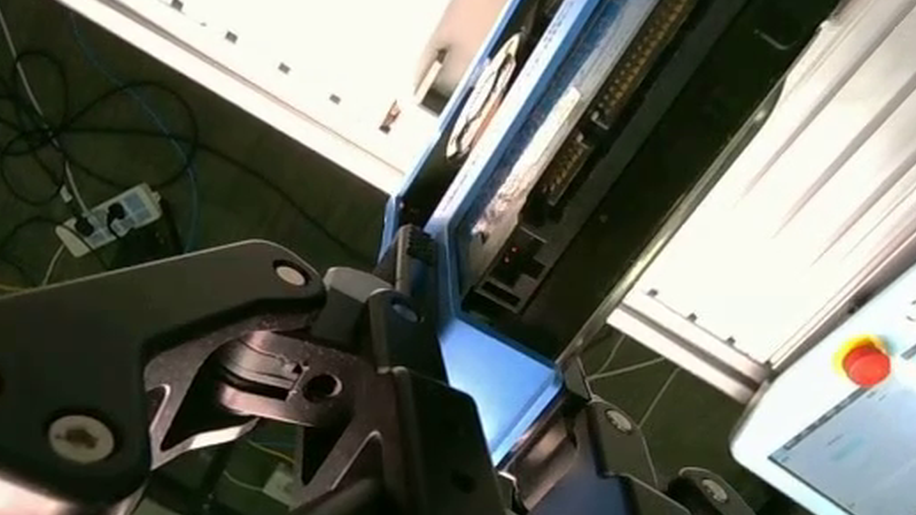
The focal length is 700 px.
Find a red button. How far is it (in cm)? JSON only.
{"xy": [867, 365], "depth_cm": 49.8}
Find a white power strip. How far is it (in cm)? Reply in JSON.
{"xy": [135, 209], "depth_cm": 140.5}
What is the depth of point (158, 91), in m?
1.298
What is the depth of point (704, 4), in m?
0.111
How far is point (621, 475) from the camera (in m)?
0.109
